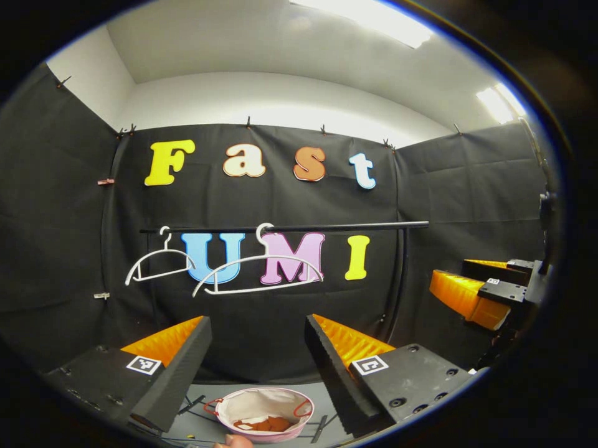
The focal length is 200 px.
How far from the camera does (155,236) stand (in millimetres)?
810

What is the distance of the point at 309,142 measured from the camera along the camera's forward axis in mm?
1153

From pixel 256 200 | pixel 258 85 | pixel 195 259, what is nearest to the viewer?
pixel 195 259

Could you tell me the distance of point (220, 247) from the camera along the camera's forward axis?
933mm

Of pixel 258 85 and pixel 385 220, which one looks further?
pixel 258 85

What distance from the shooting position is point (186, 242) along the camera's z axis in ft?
2.881

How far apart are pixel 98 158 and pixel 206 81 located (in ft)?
5.122

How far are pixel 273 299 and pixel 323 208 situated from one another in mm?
614

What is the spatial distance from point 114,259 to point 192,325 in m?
1.077

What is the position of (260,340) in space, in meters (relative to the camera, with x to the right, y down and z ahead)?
(-0.179, 0.728, 0.904)

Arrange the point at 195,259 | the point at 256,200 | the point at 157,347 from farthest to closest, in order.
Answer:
1. the point at 256,200
2. the point at 195,259
3. the point at 157,347

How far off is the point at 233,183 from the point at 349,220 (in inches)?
26.83

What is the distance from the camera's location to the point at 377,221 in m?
1.153

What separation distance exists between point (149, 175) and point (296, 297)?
1147 mm

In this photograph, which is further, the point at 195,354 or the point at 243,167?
the point at 243,167

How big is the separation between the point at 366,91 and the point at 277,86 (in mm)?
1114

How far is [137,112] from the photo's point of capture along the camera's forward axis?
116.2 cm

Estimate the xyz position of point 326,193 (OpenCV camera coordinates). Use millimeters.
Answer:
(157, -192, 1109)

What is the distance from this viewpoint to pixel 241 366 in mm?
852

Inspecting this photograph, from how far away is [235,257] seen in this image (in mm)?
945

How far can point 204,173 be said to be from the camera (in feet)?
3.222

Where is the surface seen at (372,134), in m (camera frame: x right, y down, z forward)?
(0.597, -0.758, 1.311)
